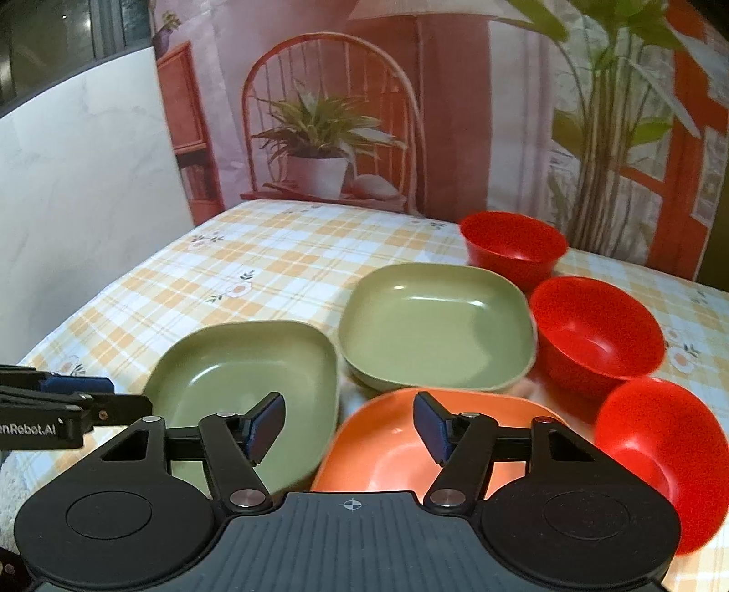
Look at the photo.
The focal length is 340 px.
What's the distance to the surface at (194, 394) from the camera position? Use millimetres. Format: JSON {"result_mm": 252}
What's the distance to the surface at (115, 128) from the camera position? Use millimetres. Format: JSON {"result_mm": 756}
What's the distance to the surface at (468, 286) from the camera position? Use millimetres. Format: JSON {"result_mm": 305}
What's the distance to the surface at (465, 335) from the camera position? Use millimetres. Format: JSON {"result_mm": 276}
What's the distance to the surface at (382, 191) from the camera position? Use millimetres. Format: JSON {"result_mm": 608}
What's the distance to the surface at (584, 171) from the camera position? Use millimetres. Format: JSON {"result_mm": 383}
